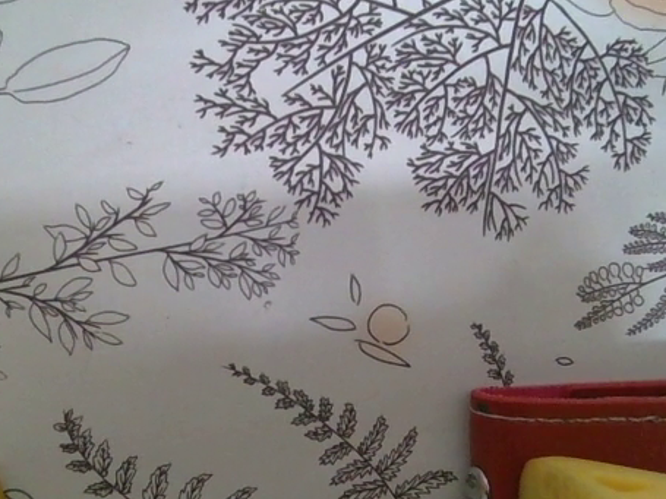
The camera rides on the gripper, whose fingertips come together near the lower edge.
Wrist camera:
With depth held fixed, what translation aligns the gripper with the card holder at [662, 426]? Reply in plain English.
Answer: Move 6.1 centimetres right and 1.1 centimetres up.
If I'm looking through this camera, how far away is the card holder? Reply in plain English.
Answer: That's 9.0 centimetres.
